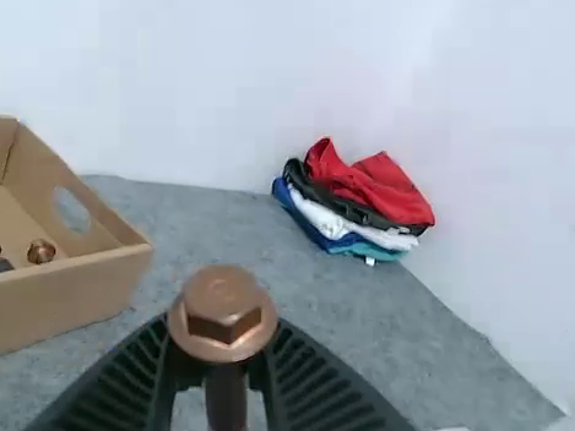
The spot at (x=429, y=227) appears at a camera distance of 775 mm.
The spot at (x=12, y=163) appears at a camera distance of 472 mm.
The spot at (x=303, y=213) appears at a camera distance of 719 mm.
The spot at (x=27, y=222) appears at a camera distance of 456 mm.
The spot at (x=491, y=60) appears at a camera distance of 714 mm.
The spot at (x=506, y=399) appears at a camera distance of 616 mm.
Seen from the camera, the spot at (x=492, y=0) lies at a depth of 713 mm.
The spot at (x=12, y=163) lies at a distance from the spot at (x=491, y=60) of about 569 mm.
